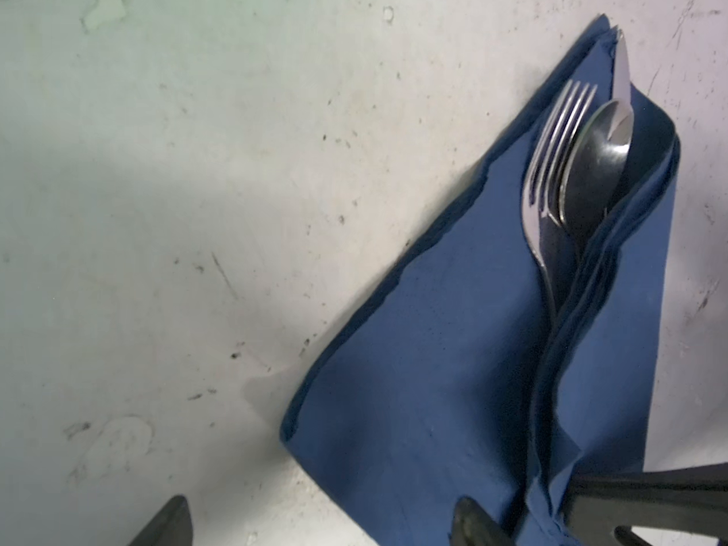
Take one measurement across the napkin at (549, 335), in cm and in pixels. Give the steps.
True size ~ 16.6 cm
Opposite edges: (379, 544), (673, 185)
Size in pixels = sqrt((673 - 379)**2 + (544 - 185)**2) = 464 px
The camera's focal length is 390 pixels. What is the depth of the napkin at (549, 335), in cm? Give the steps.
Depth = focal length * true size / size in pixels = 390 * 16.6 / 464 = 14.0 cm
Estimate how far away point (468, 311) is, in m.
0.136
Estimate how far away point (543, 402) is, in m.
0.147
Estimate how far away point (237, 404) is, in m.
0.106
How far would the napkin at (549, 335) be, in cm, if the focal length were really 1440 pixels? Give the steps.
Depth = focal length * true size / size in pixels = 1440 * 16.6 / 464 = 51.5 cm
